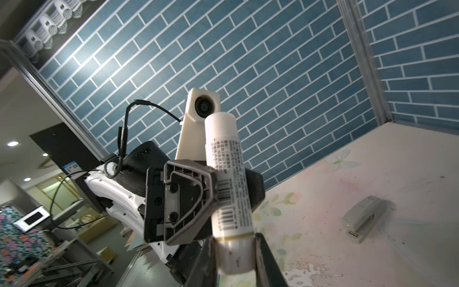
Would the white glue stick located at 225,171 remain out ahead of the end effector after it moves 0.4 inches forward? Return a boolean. True
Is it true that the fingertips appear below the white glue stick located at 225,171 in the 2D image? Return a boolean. True
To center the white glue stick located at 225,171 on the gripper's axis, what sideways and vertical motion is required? Left by 0.1 inches and up by 1.3 inches
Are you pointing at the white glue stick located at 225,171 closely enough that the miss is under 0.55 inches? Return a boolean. False
